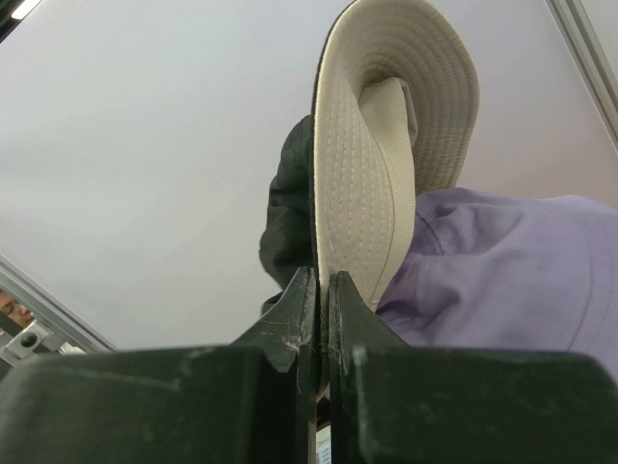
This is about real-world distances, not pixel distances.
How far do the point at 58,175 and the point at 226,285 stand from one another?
338mm

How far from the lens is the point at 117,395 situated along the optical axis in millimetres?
33

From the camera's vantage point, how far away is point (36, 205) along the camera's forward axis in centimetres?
72.9

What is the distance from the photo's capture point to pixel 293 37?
0.646 metres

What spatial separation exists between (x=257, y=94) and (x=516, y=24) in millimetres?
446

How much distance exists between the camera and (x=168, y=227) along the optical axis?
74.6 cm

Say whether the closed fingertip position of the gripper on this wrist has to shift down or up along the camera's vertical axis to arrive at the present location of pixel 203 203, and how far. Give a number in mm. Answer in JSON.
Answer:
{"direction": "up", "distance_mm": 65}

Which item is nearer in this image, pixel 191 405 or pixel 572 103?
pixel 191 405

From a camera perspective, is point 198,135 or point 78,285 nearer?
point 198,135

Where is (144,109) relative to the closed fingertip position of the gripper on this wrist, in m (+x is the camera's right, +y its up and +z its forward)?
(-0.269, 0.212, 0.525)

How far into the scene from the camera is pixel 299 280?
0.431 ft

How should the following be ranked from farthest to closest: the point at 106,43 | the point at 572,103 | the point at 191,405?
the point at 572,103
the point at 106,43
the point at 191,405

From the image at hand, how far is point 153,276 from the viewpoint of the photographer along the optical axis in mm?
779

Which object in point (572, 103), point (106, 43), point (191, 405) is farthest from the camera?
point (572, 103)

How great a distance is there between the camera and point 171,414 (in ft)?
0.104

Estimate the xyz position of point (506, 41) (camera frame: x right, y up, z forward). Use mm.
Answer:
(335, 321, 679)

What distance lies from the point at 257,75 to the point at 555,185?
0.593 metres

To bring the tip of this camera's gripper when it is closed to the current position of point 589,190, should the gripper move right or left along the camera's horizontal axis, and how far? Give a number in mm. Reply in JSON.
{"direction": "right", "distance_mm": 546}

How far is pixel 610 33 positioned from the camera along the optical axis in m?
0.613

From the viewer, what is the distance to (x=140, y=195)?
0.724 meters

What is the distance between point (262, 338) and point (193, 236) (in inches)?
27.40

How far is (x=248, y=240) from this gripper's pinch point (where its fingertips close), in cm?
62.2

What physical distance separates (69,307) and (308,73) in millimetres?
614

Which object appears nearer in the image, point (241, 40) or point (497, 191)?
point (241, 40)

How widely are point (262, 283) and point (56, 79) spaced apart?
1.547 feet

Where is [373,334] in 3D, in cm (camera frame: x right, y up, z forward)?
(1.4, -2.1, 8.6)

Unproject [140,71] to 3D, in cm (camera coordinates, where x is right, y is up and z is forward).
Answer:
(-26.2, 24.9, 65.5)
